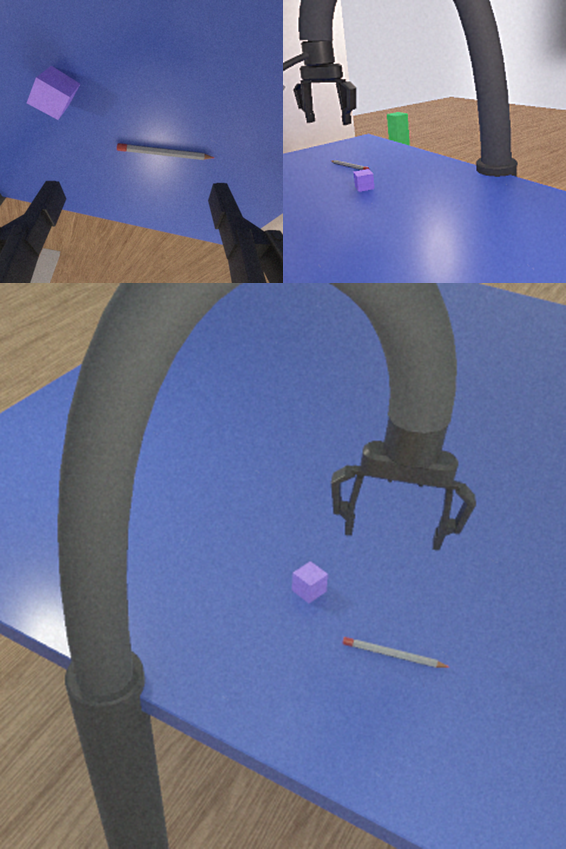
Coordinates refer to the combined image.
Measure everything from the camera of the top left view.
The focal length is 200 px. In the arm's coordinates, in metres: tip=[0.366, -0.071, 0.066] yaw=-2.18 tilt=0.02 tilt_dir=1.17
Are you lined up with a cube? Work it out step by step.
Cube: pixel (52, 92)
Where the gripper would land: (146, 100)
Error right in the picture ≈ -0.088 m
Error up in the picture ≈ 0.024 m
Picture right, in the arm's axes = (cos(yaw), sin(yaw)) = (cos(-2.18), sin(-2.18)) = (-0.572, -0.820)
Picture up, in the arm's axes = (-sin(yaw), cos(yaw)) = (0.820, -0.572)
Move = error right * picture right + error up * picture up = -0.088 * (-0.572, -0.820) + 0.024 * (0.820, -0.572) = (0.070, 0.058) m
Goal = tip + move = (0.366, -0.071) + (0.070, 0.058) = (0.436, -0.013) m
Length of the move = sqrt(0.070^2 + 0.058^2) = 0.091 m
Lined up (within 0.02 m)? 0.091 >= 0.02, so no
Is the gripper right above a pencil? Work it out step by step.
Pencil: pixel (163, 151)
Where the gripper would land: (146, 100)
Error right in the picture ≈ 0.022 m
Error up in the picture ≈ -0.070 m
Picture right, in the arm's axes = (cos(yaw), sin(yaw)) = (cos(-2.18), sin(-2.18)) = (-0.572, -0.820)
Picture up, in the arm's axes = (-sin(yaw), cos(yaw)) = (0.820, -0.572)
Move = error right * picture right + error up * picture up = 0.022 * (-0.572, -0.820) + (-0.070) * (0.820, -0.572) = (-0.070, 0.022) m
Goal = tip + move = (0.366, -0.071) + (-0.070, 0.022) = (0.296, -0.049) m
Length of the move = sqrt((-0.070)^2 + 0.022^2) = 0.073 m
Lined up (within 0.02 m)? 0.073 >= 0.02, so no
